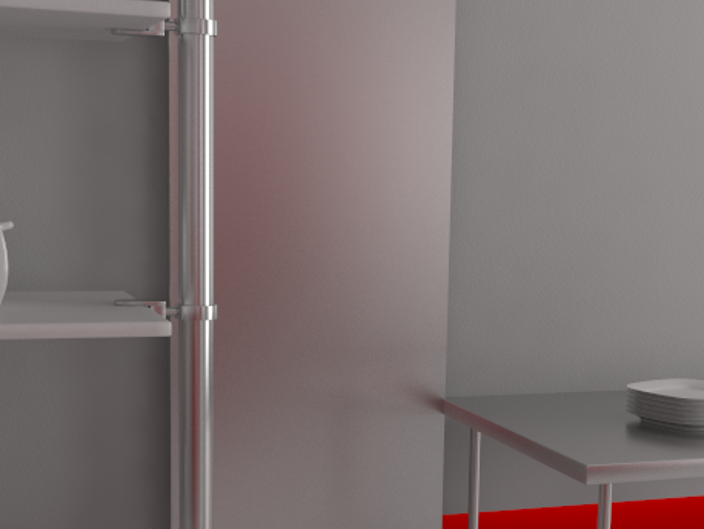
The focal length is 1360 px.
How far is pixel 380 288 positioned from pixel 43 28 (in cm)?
86

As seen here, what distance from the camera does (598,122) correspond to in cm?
312

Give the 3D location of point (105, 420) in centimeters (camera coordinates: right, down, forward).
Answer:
(-50, 32, 284)

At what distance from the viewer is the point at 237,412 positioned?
2845 millimetres

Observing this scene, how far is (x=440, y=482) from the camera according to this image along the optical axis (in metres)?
2.99

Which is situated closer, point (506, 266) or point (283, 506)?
point (283, 506)

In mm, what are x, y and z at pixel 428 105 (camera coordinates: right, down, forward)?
(163, -335, 2917)

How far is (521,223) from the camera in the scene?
10.1 ft

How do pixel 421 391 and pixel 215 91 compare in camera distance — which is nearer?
pixel 215 91

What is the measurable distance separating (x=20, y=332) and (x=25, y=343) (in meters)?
0.59

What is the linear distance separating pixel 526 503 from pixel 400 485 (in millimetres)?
356

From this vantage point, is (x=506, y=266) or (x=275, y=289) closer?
(x=275, y=289)

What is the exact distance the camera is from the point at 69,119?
109 inches

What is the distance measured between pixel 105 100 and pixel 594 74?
1086mm

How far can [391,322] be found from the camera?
293cm

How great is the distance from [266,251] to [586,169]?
2.58ft

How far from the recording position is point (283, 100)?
283 cm

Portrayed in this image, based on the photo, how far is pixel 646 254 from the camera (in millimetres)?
3181

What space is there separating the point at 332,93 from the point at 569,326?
785mm

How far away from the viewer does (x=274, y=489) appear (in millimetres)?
2882

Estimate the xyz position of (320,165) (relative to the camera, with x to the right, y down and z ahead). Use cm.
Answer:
(-6, -20, 286)
